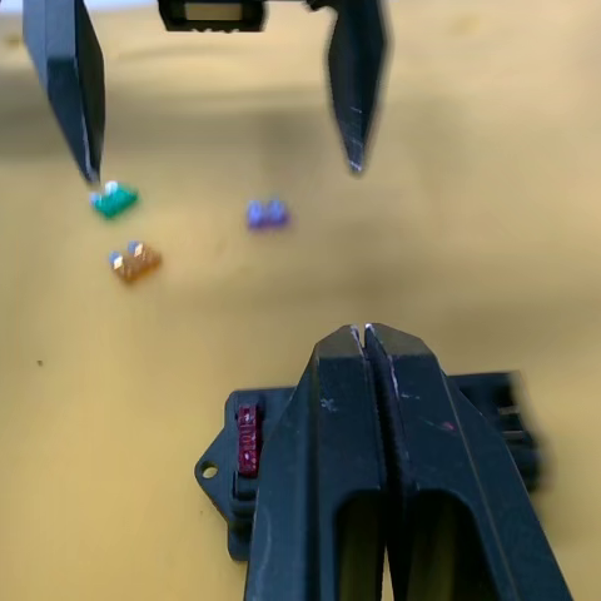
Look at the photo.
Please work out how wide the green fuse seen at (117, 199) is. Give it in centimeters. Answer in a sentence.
Measured across, the green fuse seen at (117, 199) comes to 1.7cm.

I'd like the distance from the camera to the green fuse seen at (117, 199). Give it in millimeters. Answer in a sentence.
The distance between the lens and the green fuse seen at (117, 199) is 220mm.

